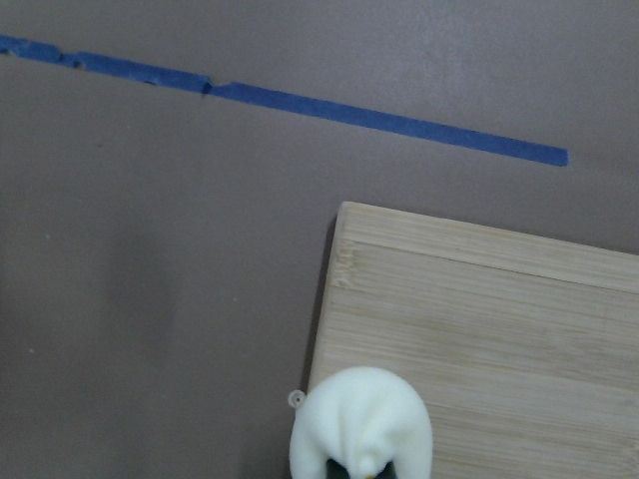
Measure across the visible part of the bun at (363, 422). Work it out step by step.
Physical size ≈ 5.1 cm
Edge pixels: (294, 422), (430, 422)
Size in the image = 430 - 294 = 136 px
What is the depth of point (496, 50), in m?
0.255
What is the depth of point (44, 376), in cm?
21.8
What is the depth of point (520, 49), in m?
0.256
